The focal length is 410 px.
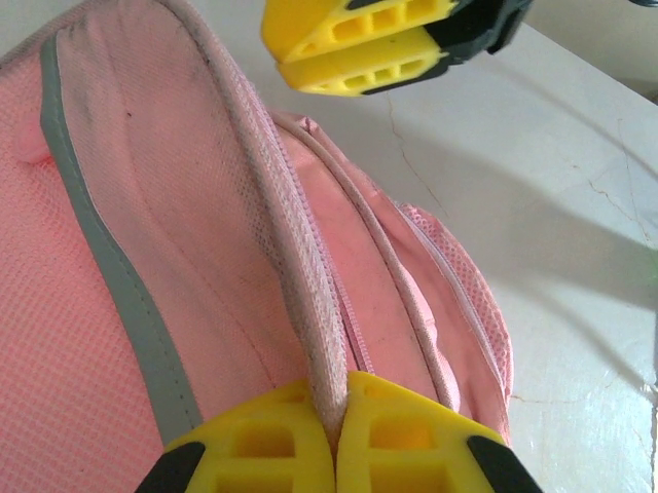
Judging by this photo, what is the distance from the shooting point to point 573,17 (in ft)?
1.68

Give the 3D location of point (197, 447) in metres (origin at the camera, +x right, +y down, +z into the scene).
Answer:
(-0.020, 0.031, 0.062)

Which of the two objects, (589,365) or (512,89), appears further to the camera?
(512,89)

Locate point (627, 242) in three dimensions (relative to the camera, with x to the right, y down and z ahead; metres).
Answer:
(0.284, -0.003, 0.381)

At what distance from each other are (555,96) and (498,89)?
7.9 cm

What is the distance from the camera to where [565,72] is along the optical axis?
0.47m

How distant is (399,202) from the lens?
0.32 metres

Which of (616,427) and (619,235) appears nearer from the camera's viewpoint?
(616,427)

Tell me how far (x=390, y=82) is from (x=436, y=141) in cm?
20.6

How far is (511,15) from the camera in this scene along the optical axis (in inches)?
6.23

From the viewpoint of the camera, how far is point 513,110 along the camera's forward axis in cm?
41.3

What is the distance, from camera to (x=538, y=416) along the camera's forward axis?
282mm

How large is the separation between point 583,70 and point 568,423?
41.4 cm

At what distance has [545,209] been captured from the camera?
368mm

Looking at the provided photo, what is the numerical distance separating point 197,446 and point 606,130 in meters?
0.53

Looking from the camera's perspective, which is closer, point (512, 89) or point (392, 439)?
point (392, 439)

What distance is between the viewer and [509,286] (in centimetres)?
32.1

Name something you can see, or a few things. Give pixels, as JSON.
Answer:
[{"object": "bag", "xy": [206, 236]}]
